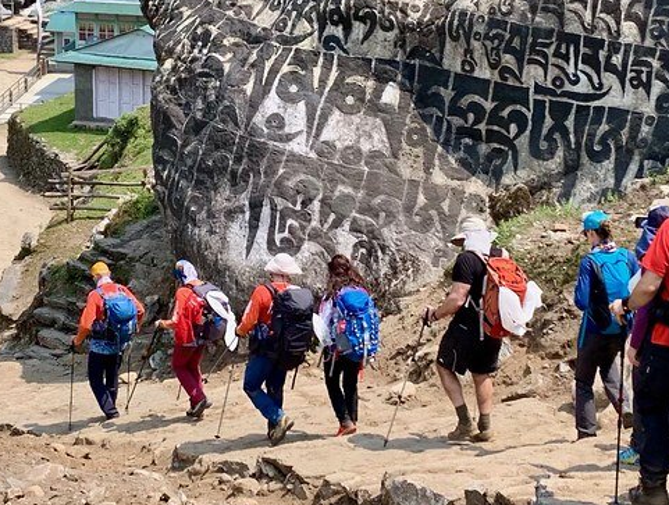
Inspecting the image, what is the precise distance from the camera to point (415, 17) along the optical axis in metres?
14.9

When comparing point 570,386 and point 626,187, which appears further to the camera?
point 626,187

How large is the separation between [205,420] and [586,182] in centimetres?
524

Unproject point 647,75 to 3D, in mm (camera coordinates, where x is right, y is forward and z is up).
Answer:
(3616, 14230, 2048)

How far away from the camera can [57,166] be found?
3034 cm

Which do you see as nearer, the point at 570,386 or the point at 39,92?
the point at 570,386

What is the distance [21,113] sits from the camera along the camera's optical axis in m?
37.3

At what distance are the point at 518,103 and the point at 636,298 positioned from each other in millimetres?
7999

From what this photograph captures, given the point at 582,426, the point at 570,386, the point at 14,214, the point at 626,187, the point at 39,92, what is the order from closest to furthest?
1. the point at 582,426
2. the point at 570,386
3. the point at 626,187
4. the point at 14,214
5. the point at 39,92

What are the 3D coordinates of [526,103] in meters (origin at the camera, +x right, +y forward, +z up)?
(2.28, 14.56, 1.77)

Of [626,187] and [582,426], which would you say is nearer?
[582,426]

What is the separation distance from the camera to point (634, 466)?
343 inches

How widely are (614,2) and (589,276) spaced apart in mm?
6347

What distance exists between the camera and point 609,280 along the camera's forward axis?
341 inches

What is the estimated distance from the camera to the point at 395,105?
14963 mm

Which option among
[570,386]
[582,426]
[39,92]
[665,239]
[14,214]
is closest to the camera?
[665,239]

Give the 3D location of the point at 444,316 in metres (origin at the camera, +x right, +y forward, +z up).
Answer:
(0.83, 9.46, -0.48)

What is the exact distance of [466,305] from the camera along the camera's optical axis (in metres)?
9.65

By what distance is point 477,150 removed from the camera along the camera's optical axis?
1477 centimetres

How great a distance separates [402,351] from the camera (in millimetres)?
13248

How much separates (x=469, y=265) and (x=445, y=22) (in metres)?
5.96

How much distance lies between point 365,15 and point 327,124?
1466 millimetres

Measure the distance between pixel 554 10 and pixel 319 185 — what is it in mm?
3425
